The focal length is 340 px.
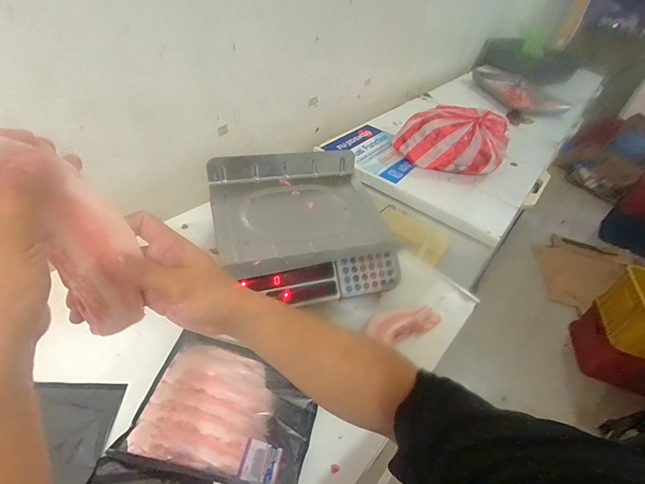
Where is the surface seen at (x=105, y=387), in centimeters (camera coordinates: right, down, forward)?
(-33.1, 22.2, 51.7)

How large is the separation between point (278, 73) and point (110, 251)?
2.876 feet

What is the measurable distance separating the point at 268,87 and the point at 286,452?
3.011 ft

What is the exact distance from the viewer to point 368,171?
106.4 centimetres

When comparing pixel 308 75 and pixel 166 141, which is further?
pixel 308 75

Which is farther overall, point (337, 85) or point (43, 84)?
point (337, 85)

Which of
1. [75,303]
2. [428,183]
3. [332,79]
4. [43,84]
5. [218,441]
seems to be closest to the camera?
[75,303]

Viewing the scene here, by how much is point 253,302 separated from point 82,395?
371 millimetres

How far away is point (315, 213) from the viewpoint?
72.2cm

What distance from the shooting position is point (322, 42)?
1.054 metres

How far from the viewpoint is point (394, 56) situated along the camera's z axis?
1.521 metres

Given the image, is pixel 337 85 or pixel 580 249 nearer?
pixel 337 85

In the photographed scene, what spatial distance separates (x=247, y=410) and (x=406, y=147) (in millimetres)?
925

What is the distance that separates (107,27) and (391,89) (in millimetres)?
1193

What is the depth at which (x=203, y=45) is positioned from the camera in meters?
0.789

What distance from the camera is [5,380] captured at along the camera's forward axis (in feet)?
0.627

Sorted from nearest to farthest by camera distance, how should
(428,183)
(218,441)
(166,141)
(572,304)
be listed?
(218,441), (166,141), (428,183), (572,304)

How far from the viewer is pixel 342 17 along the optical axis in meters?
1.081

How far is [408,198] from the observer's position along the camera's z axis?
100.8 centimetres

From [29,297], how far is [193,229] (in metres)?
0.622

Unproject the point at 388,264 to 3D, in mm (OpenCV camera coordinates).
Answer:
(135, 47, 702)

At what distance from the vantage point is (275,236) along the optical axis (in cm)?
65.7

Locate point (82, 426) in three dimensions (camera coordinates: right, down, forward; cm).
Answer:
(-33.2, 25.6, 46.9)
